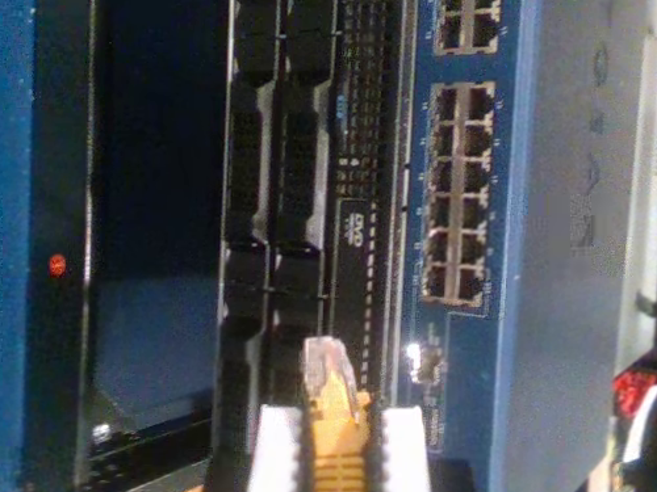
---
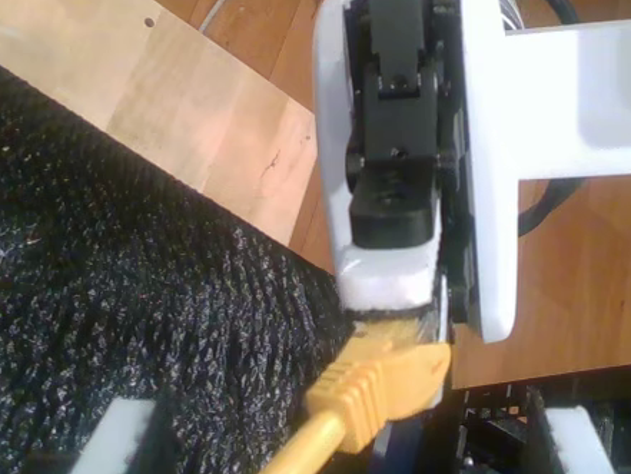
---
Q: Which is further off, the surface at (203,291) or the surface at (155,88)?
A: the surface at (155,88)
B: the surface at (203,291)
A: A: the surface at (155,88)
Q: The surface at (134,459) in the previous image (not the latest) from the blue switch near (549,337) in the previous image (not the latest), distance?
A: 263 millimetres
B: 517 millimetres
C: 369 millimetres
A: A: 263 millimetres
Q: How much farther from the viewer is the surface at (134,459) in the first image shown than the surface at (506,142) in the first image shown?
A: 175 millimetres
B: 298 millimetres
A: A: 175 millimetres
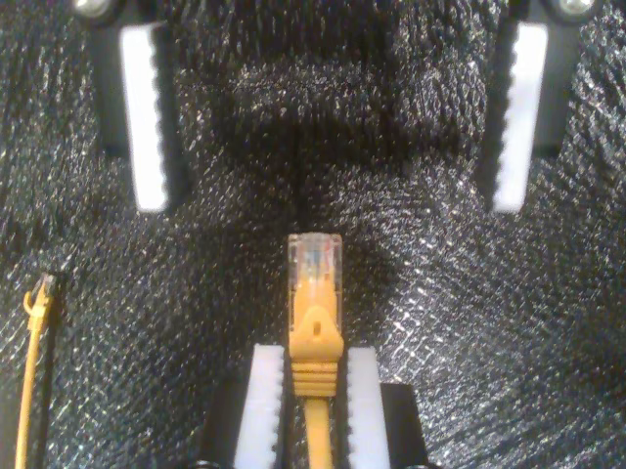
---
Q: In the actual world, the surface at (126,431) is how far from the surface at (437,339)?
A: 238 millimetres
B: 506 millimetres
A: A: 238 millimetres
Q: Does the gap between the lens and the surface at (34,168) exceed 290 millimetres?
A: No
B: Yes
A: B: Yes
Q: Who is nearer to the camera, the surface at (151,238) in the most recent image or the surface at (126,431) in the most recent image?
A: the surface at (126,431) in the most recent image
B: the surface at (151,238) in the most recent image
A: A: the surface at (126,431) in the most recent image
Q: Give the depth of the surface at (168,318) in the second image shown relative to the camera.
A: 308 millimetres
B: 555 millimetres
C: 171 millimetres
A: B: 555 millimetres
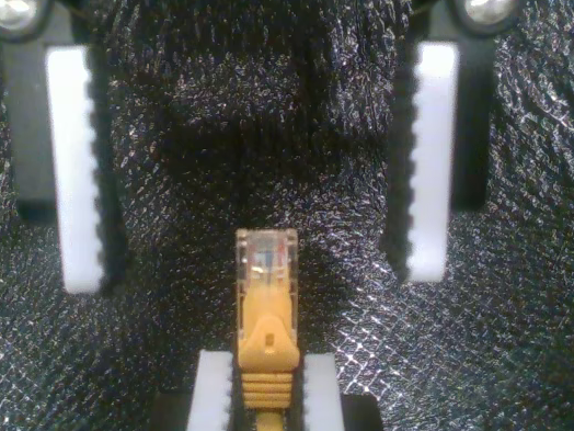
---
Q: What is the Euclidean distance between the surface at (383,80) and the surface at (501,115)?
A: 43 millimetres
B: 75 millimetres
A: B: 75 millimetres
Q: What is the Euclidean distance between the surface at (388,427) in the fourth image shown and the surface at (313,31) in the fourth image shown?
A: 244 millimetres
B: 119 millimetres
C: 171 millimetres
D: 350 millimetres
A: A: 244 millimetres
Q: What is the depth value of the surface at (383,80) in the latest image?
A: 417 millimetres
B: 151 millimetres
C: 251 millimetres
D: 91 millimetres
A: A: 417 millimetres
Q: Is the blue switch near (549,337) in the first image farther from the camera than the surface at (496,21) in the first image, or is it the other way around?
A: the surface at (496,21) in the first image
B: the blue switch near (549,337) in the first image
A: B: the blue switch near (549,337) in the first image
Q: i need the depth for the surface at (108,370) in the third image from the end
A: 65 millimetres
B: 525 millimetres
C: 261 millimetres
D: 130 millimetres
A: B: 525 millimetres
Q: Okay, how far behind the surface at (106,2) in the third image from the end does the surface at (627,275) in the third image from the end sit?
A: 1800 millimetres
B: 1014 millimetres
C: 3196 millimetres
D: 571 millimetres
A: A: 1800 millimetres
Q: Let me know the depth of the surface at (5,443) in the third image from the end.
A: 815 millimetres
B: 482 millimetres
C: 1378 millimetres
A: B: 482 millimetres
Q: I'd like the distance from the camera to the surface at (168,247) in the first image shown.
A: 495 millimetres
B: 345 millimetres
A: A: 495 millimetres
